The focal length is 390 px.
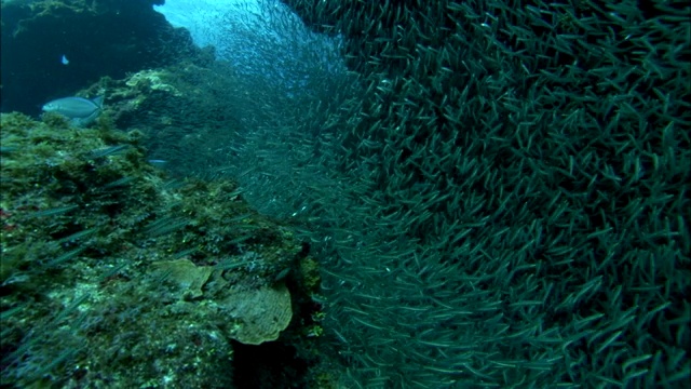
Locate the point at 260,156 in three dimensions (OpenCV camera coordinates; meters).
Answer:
(-1.72, -0.78, 7.93)

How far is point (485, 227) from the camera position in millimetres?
5668

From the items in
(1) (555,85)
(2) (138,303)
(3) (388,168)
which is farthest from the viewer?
(3) (388,168)

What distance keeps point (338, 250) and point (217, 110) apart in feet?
30.0

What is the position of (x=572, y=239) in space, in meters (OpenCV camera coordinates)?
(2.93, 0.58, 5.02)

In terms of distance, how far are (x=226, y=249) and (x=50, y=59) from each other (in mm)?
16658

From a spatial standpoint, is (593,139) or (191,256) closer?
(191,256)

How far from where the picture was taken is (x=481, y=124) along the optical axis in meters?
5.98

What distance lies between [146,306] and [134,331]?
234mm

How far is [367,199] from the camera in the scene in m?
5.84

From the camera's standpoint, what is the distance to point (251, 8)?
10.9 meters

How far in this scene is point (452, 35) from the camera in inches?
245

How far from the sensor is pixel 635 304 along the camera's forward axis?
14.6ft

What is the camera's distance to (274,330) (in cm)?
345

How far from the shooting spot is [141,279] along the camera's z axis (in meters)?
3.30

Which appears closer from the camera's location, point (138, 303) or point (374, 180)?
point (138, 303)

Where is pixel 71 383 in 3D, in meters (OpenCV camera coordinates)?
(-1.80, 1.24, 2.57)

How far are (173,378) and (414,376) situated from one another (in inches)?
107

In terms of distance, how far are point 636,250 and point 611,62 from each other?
2365mm

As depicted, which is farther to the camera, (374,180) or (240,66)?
(240,66)

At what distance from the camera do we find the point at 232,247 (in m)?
3.91

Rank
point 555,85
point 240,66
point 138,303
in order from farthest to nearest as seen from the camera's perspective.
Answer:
point 240,66, point 555,85, point 138,303

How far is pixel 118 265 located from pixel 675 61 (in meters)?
6.02
